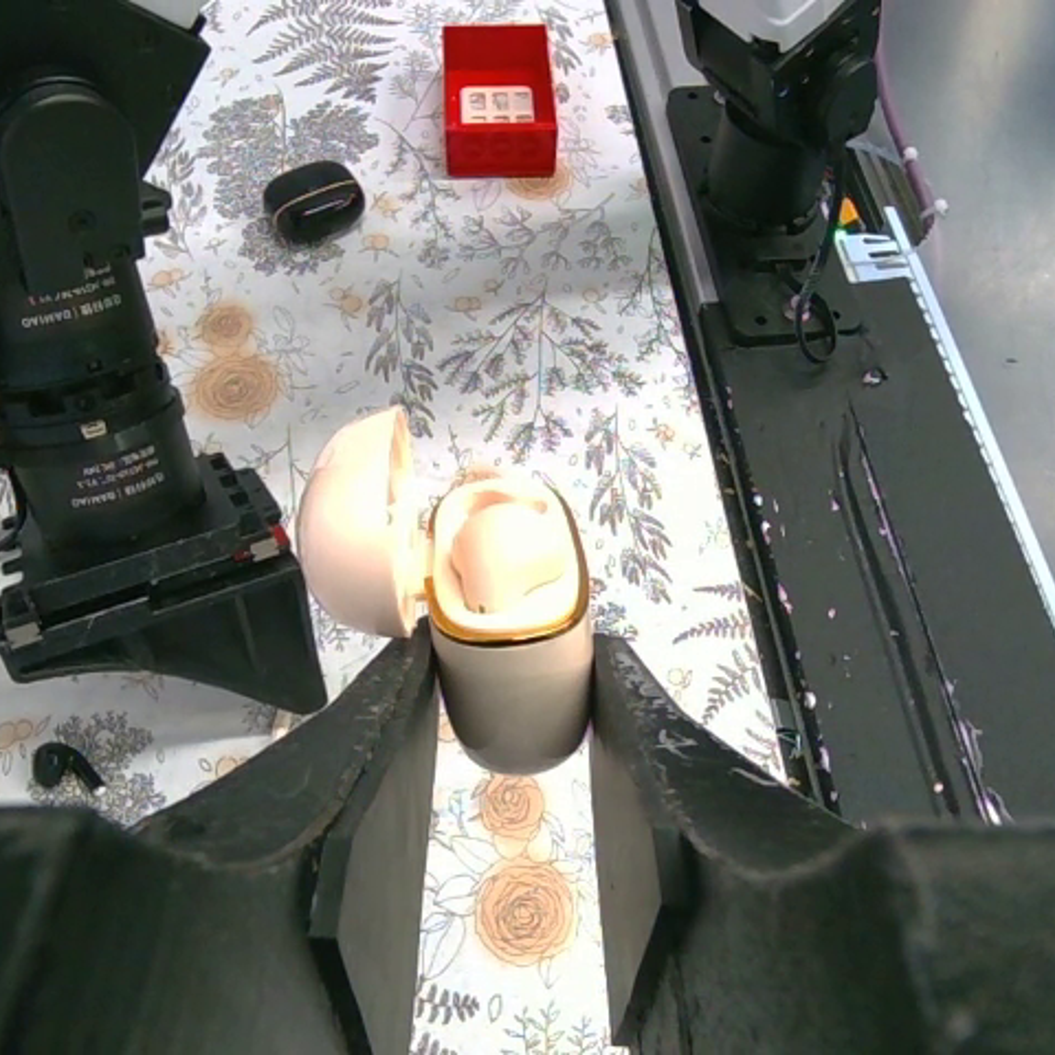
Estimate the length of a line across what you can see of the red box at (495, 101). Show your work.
Actual size ≈ 6.6 cm
Opposite edges: (446, 102), (555, 100)
Size in pixels = √((555 − 446)² + (102 − 100)²) = 109 px
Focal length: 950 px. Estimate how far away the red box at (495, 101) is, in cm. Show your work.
Depth = focal length × actual size ÷ size in pixels = 950 × 6.6 ÷ 109 = 57.5 cm
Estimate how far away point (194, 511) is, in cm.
32.9
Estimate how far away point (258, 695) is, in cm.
36.3
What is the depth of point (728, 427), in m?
0.482
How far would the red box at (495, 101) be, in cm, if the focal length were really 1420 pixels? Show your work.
Depth = focal length × actual size ÷ size in pixels = 1420 × 6.6 ÷ 109 = 86.0 cm
